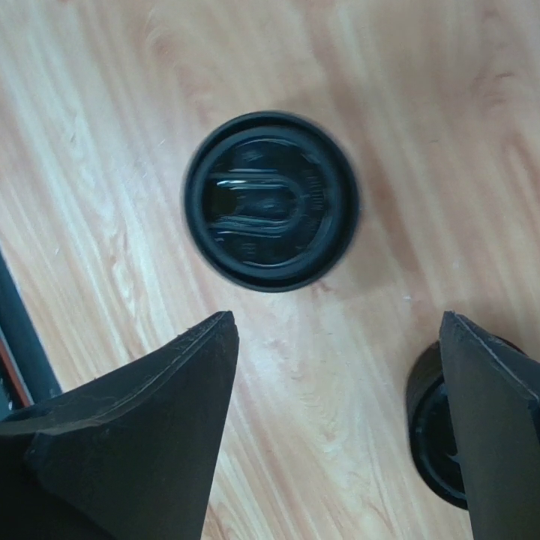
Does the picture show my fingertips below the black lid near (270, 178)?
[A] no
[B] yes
[B] yes

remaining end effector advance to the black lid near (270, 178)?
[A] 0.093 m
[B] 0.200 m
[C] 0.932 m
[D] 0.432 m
[A] 0.093 m

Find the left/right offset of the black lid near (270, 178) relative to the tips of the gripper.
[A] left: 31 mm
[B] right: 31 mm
[A] left: 31 mm

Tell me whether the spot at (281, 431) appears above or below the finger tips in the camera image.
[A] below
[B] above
[A] below

